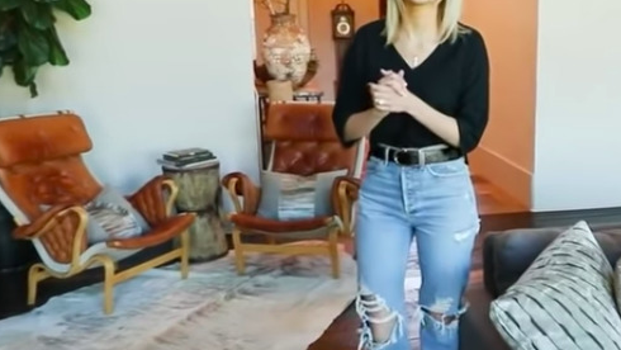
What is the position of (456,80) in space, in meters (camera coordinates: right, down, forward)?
(0.40, -0.26, 1.83)

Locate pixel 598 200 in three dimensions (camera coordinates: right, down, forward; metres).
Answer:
(2.16, 0.19, 4.85)

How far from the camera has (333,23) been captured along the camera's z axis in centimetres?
809

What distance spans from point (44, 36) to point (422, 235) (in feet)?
9.10

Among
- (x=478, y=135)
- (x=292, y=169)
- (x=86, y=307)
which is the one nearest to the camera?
(x=478, y=135)

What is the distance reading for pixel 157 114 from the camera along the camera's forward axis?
451 cm

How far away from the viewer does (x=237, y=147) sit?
180 inches

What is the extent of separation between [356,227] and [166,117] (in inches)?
109

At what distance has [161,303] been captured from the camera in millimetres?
3564

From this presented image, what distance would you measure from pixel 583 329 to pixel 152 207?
2.86 meters

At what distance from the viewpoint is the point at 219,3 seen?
4424mm

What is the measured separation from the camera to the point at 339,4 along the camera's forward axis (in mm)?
8085

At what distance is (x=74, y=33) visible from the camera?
14.4ft

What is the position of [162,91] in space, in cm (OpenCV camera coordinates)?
(-89, -51, 448)

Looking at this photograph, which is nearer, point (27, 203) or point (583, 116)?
point (27, 203)

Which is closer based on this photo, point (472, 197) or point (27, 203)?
point (472, 197)

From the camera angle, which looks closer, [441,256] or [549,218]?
[441,256]

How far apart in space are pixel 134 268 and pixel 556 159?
293cm

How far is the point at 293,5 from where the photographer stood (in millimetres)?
7862

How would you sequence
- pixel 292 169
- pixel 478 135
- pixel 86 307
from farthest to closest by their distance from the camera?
pixel 292 169, pixel 86 307, pixel 478 135

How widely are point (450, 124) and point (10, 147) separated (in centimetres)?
272

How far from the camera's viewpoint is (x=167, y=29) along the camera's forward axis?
442cm

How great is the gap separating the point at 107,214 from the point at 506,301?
2.68 m
